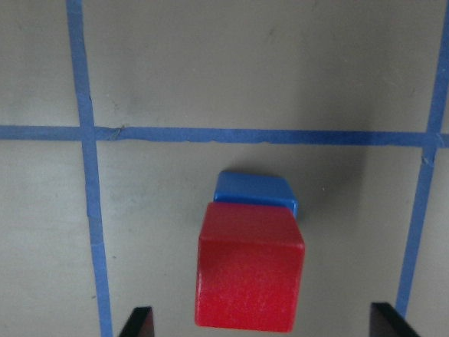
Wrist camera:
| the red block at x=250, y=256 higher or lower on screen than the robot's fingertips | higher |
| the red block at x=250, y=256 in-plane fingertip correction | 0 cm to the left, 2 cm up |
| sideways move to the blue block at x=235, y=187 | 1 cm to the left |
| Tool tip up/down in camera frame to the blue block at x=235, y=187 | up |
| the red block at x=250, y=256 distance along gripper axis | 1 cm |
